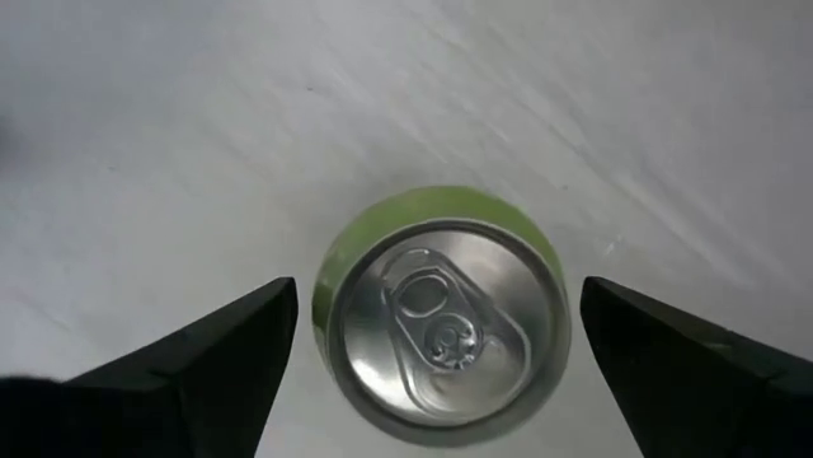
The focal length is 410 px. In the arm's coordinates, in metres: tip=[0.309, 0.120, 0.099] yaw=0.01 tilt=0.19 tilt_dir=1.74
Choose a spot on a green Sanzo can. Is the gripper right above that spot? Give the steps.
Green Sanzo can: at (437, 317)
Going straight down, the gripper lands at: (447, 300)
Offset right in the picture: about -0.003 m
Offset up in the picture: about 0.001 m
Picture right, in the arm's axes = (cos(yaw), sin(yaw)) = (cos(0.01), sin(0.01)) = (1.000, 0.010)
Picture up, in the arm's axes = (-sin(yaw), cos(yaw)) = (-0.010, 1.000)
Move = offset right * picture right + offset up * picture up = -0.003 * (1.000, 0.010) + 0.001 * (-0.010, 1.000) = (-0.003, 0.001) m
New position = tip + move = (0.309, 0.120) + (-0.003, 0.001) = (0.306, 0.121) m
Length of the move = sqrt((-0.003)^2 + 0.001^2) = 0.003 m
Lined up (within 0.02 m)? 0.003 < 0.02, so yes
